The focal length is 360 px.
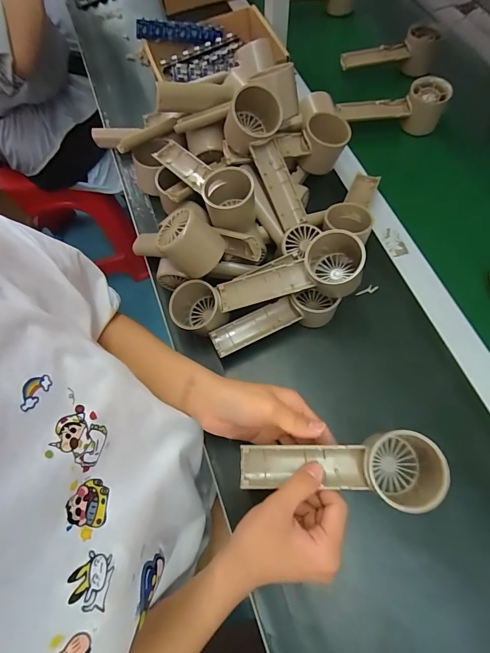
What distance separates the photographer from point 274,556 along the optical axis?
0.266 metres

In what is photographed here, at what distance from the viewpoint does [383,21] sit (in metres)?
0.690

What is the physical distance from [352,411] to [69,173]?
897 millimetres

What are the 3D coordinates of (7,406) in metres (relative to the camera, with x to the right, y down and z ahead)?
(-0.127, 0.043, 0.191)

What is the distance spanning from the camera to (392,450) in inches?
12.59

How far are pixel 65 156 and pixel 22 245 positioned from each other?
0.750 metres

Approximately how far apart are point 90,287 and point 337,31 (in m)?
0.720

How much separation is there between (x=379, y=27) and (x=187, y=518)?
90.4 centimetres

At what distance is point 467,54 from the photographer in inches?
22.26

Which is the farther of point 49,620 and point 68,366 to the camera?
point 68,366

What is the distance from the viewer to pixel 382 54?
58.4 cm

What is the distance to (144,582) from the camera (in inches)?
10.14

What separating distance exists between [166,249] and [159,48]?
47.9cm

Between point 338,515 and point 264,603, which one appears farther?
point 264,603

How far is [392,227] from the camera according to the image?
0.486 m

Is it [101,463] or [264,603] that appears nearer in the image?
[101,463]

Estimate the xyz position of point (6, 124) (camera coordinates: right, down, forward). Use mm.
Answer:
(-524, -443, 779)

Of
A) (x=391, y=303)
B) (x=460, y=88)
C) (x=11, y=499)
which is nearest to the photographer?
(x=11, y=499)

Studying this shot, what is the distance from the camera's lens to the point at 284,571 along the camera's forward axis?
0.874ft

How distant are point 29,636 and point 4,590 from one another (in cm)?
2.9

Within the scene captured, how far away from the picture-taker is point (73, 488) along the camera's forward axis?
0.216 metres

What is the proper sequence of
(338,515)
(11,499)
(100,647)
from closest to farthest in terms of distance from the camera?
(11,499) → (100,647) → (338,515)

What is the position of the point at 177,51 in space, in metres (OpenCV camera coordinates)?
(-0.118, -0.479, 0.619)
